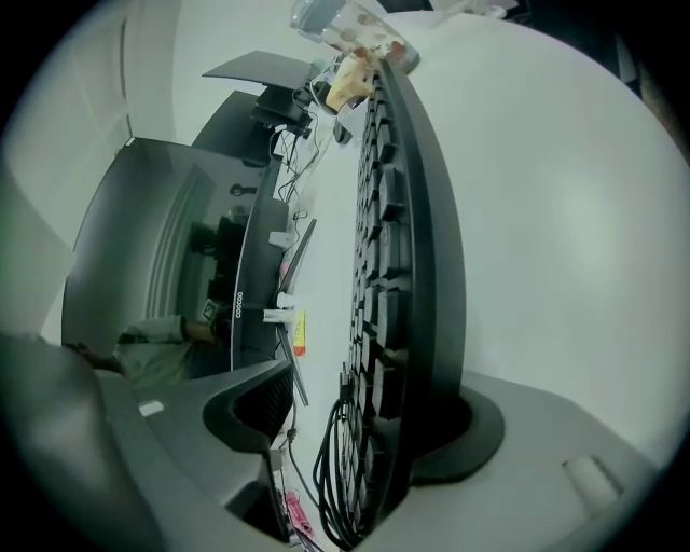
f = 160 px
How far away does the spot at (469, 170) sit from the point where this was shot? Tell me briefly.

The spot at (469, 170) lies at roughly 9.0 cm from the camera.

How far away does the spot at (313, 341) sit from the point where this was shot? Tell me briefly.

The spot at (313, 341) lies at roughly 24.5 cm from the camera.

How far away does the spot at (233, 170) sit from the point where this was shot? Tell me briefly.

The spot at (233, 170) lies at roughly 27.0 cm from the camera.

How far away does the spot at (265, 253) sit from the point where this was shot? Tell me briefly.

The spot at (265, 253) lies at roughly 37.5 cm from the camera.

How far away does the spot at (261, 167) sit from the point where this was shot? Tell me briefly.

The spot at (261, 167) lies at roughly 31.0 cm from the camera.

